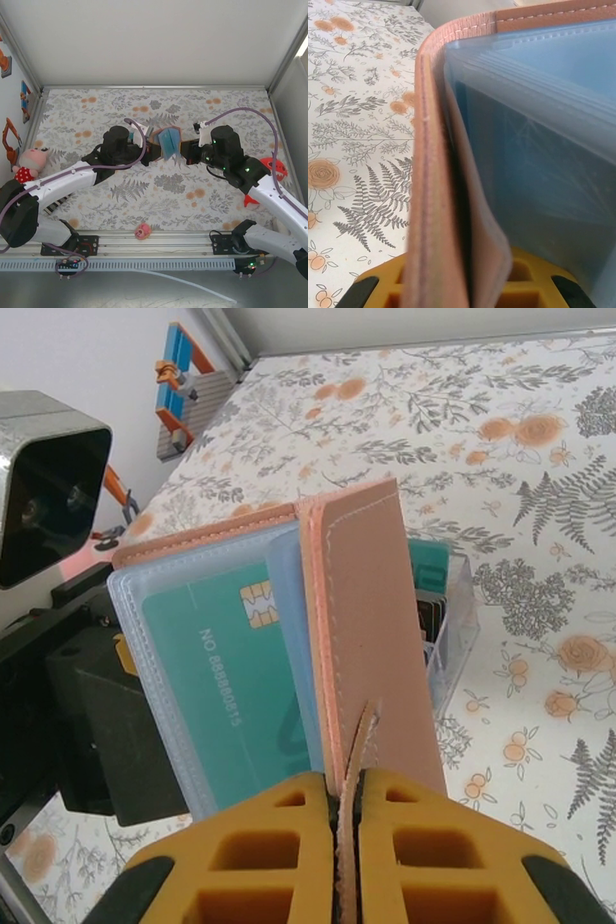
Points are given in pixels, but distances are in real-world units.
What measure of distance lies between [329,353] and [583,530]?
18.85 inches

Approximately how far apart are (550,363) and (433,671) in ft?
1.19

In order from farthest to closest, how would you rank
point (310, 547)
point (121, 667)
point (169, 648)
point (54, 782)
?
point (54, 782) > point (121, 667) > point (169, 648) > point (310, 547)

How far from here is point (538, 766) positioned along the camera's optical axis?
0.31 metres

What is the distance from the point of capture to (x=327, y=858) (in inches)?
2.49

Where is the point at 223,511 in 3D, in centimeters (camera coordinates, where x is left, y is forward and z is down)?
(10.3, 63.2, -12.9)

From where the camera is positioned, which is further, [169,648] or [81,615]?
[81,615]

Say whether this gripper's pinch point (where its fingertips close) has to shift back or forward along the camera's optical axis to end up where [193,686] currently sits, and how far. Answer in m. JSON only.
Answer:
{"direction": "forward", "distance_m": 0.031}

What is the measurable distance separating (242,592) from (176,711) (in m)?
0.03

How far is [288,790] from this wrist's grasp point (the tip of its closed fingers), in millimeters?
16

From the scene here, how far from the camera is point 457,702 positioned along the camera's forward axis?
359 millimetres

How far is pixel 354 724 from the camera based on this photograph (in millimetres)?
90

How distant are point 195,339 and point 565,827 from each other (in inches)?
32.70

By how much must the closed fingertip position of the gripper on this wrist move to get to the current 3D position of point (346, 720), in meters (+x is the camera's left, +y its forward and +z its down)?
(0.001, -0.008, -0.016)

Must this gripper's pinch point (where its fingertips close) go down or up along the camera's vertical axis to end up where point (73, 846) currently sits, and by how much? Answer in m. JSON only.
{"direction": "down", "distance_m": 0.174}

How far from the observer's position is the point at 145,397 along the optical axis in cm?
77.3

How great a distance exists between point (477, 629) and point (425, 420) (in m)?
0.27

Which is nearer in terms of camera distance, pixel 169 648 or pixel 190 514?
pixel 169 648

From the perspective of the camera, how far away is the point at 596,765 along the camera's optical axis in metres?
0.30

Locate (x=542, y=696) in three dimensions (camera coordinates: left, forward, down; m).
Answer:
(-0.159, 0.332, 0.055)

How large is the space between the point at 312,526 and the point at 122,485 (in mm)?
777

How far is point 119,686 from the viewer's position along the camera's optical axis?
14.2 cm

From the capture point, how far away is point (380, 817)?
0.237 ft

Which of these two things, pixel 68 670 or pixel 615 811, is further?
pixel 615 811

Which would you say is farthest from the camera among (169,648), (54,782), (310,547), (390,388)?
(390,388)

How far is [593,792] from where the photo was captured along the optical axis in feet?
0.95

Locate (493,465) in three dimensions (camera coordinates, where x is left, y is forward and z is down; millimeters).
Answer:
(-172, 456, -140)
